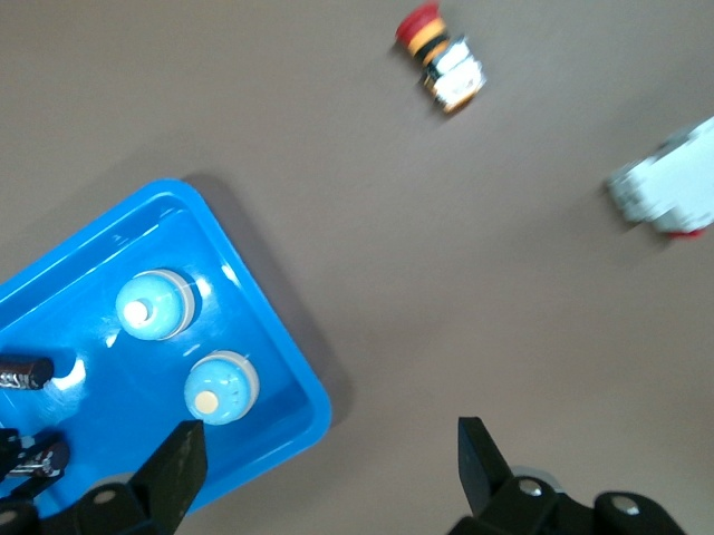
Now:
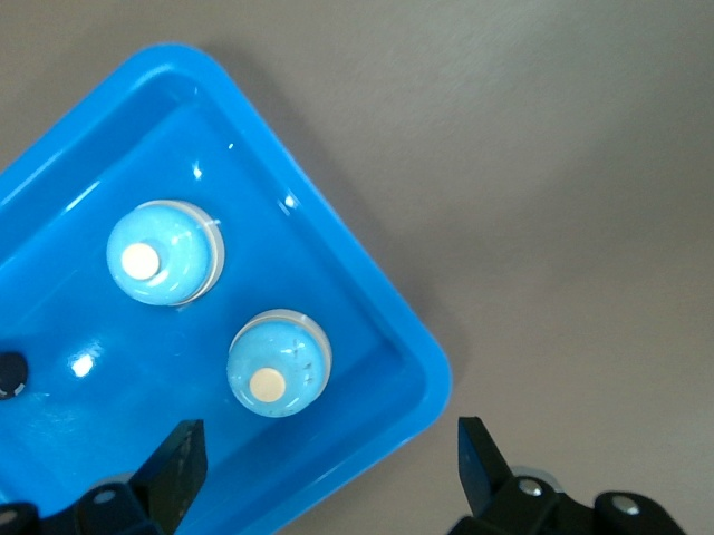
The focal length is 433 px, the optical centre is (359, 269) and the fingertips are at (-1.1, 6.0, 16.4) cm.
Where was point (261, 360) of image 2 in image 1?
[205, 385]
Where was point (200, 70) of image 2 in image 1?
[185, 195]
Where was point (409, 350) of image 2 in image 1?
[304, 391]
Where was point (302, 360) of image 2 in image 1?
[232, 388]
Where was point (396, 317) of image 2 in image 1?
[297, 368]
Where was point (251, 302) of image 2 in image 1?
[208, 344]
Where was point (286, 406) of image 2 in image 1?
[220, 417]
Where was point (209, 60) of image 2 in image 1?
[191, 189]
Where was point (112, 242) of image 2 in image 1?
[119, 297]
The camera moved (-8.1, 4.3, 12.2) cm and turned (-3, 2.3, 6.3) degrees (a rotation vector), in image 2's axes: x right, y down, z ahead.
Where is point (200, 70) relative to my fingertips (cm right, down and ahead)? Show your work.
Match in image 1: (185, 195)
Lens distortion: small
Corrected for the turn = (185, 195) rotated by (3, -2.3, -6.3) degrees = (154, 191)
Shift in y = 191 - 70 = 121 px
Pixels from centre = 191 - 269 = -78 px
Depth = (focal length * move down - pixels from centre * move ahead) / shift = (433 * 4.3 - (-78) * 12.2) / 121 = (1861.9 - (-951.6)) / 121 = 2813.5 / 121 = 23.3 cm
Right of the camera ~ -8.6 cm
Down from the camera ~ -10.8 cm
From the fingertips = (right, down, depth) - fingertips = (-8.6, -10.8, 23.3) - (-1.1, 6.0, 16.4) = (-7.5, -16.8, 6.9) cm
Between the fingers? no
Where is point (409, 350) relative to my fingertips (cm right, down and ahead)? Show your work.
Match in image 1: (304, 391)
Lens distortion: small
Corrected for the turn = (304, 391) rotated by (3, -2.3, -6.3) degrees = (300, 374)
Shift in x = 300 - 409 = -109 px
Pixels from centre = 300 - 359 = -59 px
Depth = (focal length * move right - pixels from centre * move ahead) / shift = (433 * (-8.1) - (-59) * 12.2) / (-109) = (-3507.3 - (-719.8)) / (-109) = -2787.5 / (-109) = 25.6 cm
Right of the camera = (x - centre x) * depth / focal length = (409 - 359) * 25.6 / 433 = 3.0 cm
Down from the camera = (y - centre y) * depth / focal length = (350 - 269) * 25.6 / 433 = 4.8 cm
From the fingertips = (right, down, depth) - fingertips = (3.0, 4.8, 25.6) - (-1.1, 6.0, 16.4) = (4.1, -1.2, 9.2) cm
Between the fingers? no
